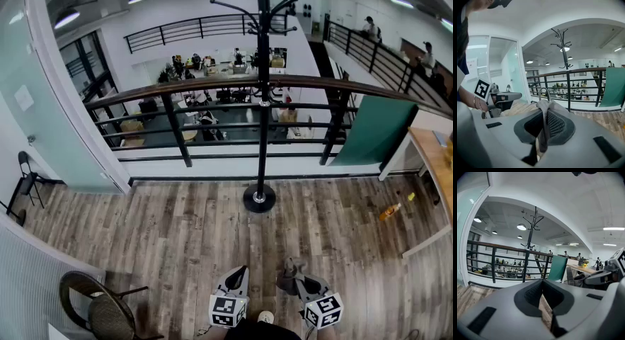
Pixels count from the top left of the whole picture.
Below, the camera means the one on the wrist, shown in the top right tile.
I want the one farther from the camera, the point at (546, 81) or the cap near (545, 108). -> The point at (546, 81).
In this picture, how far from the camera is the point at (514, 101)? I need it in centimetres. -> 223 centimetres.
Estimate depth: the point at (524, 91). I need it in centimetres. -> 170 centimetres.
How far away from the viewer does the point at (510, 53) sit? I need it in centimetres. -> 172 centimetres.
Tell me the distance from the camera to the point at (533, 97). I need it in centimetres. -> 194 centimetres.
Depth ordering question: the point at (510, 74) in front of the point at (500, 73) relative to the camera? -> Yes.
Estimate the real-world distance between the cap near (545, 108) and the point at (500, 73). I need it in centimetres. -> 444 centimetres.
Any idea how far the point at (510, 74) is from the point at (533, 97)? I need it in centimetres. -> 148 centimetres.
